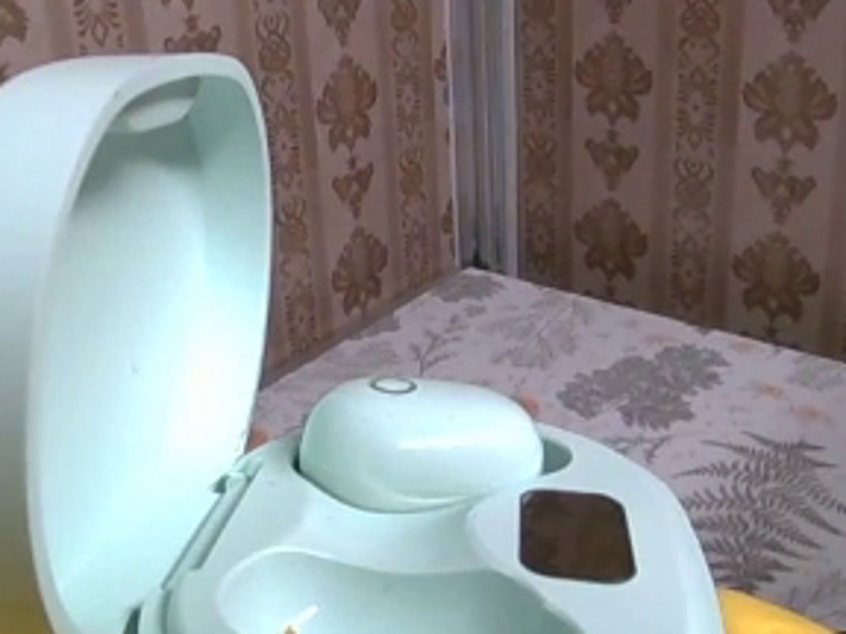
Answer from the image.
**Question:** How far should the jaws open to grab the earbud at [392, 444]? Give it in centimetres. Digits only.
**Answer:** 1.1

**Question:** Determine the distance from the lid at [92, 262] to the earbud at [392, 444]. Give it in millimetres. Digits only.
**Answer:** 28

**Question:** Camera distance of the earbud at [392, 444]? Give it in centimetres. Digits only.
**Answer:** 9.3

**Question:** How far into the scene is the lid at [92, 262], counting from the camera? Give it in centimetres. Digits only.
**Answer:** 9.0

